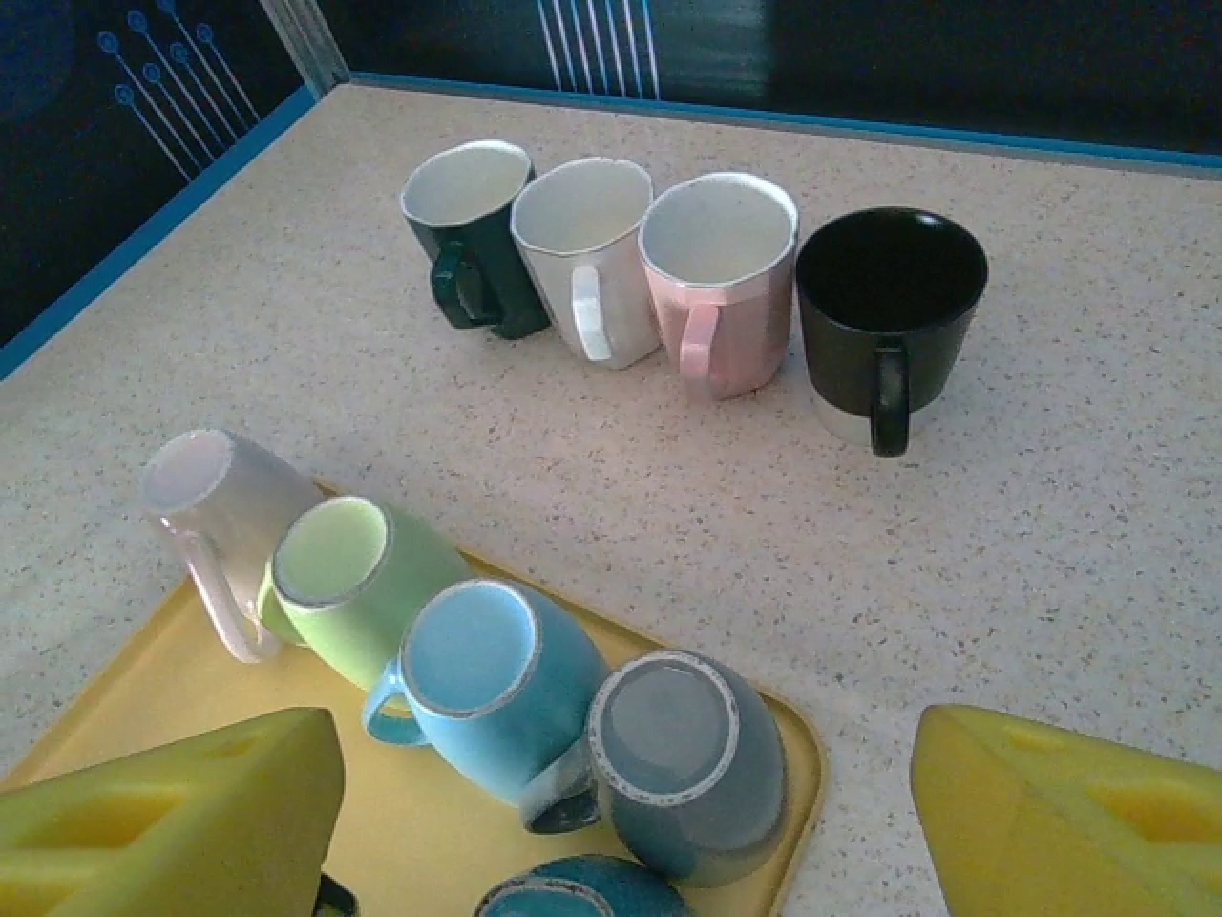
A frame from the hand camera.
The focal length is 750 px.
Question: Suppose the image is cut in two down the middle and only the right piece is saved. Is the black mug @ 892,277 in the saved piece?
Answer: yes

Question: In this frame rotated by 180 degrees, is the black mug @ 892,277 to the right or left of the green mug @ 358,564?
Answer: left

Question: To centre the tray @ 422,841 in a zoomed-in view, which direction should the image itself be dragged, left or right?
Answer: right

